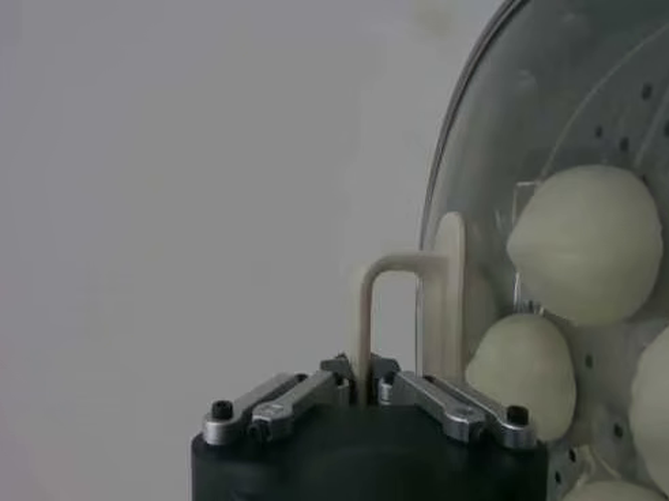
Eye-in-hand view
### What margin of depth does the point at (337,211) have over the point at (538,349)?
25.5 centimetres

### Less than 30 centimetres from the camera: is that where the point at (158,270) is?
No

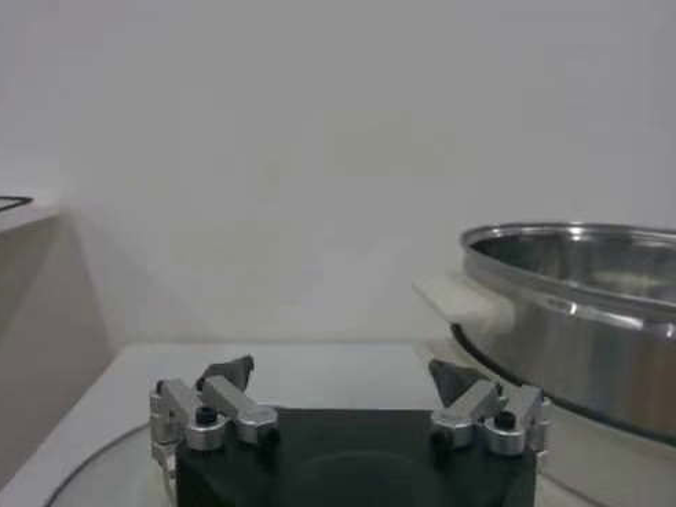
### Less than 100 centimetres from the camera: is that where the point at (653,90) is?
Yes

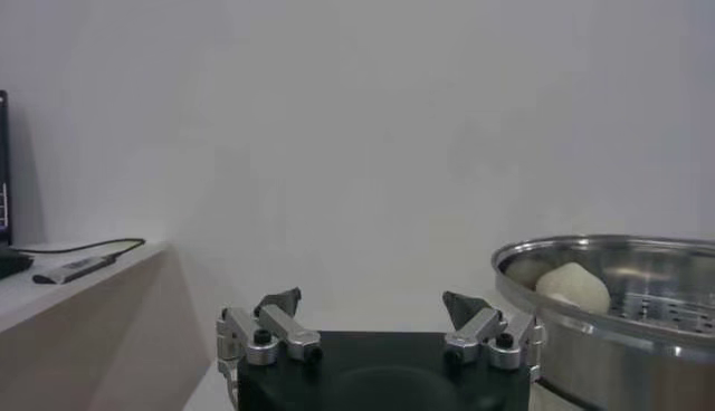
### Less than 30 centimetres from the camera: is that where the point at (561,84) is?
No

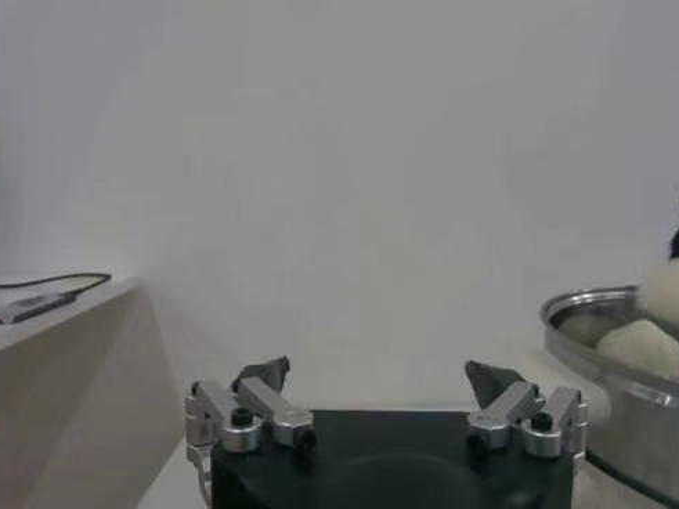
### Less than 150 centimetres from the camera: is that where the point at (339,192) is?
Yes

